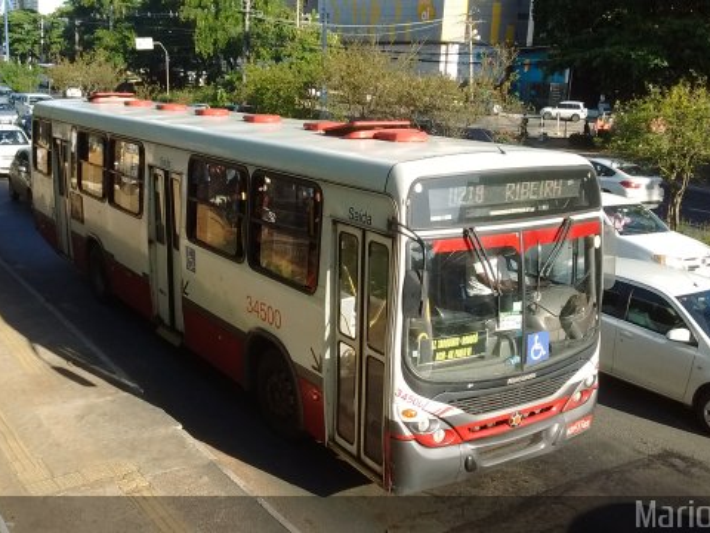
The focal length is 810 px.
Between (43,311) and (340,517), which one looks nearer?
(340,517)

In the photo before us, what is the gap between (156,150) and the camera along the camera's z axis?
10.0m

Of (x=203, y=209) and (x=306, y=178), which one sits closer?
(x=306, y=178)

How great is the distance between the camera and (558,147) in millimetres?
43498

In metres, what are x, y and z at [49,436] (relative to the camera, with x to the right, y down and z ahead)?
(-3.00, 1.66, 7.93)

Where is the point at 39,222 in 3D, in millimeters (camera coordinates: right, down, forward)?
(-5976, -826, 15264)

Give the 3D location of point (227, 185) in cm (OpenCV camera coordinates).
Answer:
(-134, -84, 845)

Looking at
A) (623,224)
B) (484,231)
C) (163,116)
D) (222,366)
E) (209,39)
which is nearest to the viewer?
(484,231)

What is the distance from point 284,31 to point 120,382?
51438 mm

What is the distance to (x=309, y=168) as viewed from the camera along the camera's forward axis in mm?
7092

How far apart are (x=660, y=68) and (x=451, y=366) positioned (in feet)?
114

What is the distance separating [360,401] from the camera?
6532 millimetres

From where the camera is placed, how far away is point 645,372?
931cm

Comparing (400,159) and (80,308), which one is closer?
(400,159)

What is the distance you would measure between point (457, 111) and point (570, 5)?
18.9 m

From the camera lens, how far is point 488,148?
6.98 m

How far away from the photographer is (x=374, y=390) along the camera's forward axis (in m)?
6.36

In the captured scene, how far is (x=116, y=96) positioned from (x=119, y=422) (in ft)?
26.7

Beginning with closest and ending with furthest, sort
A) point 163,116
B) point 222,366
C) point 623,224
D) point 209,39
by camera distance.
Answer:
1. point 222,366
2. point 163,116
3. point 623,224
4. point 209,39

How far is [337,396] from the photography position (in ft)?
22.4

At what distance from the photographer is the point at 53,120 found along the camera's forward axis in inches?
538

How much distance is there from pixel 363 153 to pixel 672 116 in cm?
1067

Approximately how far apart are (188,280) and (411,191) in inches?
171
